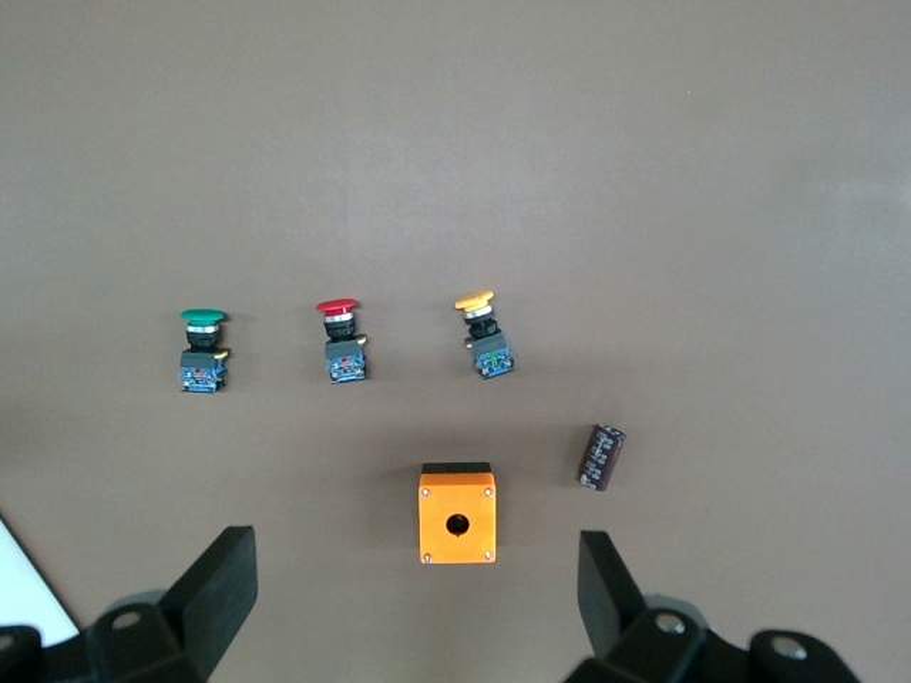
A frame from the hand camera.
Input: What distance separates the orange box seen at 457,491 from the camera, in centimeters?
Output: 51.4 centimeters.
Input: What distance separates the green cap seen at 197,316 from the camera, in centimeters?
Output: 52.2 centimeters.
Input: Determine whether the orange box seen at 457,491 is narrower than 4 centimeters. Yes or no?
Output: No.
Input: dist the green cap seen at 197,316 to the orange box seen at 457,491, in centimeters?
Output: 29.7 centimeters.
